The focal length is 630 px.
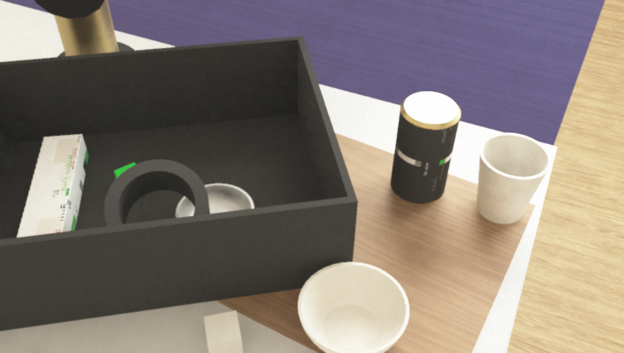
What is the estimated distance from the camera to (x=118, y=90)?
800 mm

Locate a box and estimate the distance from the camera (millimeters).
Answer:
(55, 187), 713 millimeters

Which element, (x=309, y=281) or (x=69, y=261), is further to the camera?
(x=309, y=281)

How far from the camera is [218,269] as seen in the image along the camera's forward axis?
61.9 centimetres

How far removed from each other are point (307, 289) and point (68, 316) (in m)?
0.238

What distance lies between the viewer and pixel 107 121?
32.63 inches

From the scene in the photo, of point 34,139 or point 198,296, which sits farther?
point 34,139

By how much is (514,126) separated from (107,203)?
0.803m

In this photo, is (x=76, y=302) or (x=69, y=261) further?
(x=76, y=302)

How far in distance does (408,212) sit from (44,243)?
0.397 meters

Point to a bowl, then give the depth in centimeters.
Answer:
(353,309), 64.0 centimeters

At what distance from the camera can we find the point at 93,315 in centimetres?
63.1

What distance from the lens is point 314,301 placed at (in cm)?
62.8

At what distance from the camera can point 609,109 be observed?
2.228m

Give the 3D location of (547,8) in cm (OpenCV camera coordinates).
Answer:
(37.5, -26.8, 101.2)

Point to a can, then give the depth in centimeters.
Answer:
(424, 146), 69.0 centimeters

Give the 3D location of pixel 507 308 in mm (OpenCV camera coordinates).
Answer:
(200, 135, 650)

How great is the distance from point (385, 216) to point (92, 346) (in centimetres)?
34.5

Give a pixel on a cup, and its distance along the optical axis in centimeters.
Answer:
(504, 189), 68.8 centimeters

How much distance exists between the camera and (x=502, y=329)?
0.632 metres

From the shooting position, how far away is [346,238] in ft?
2.042
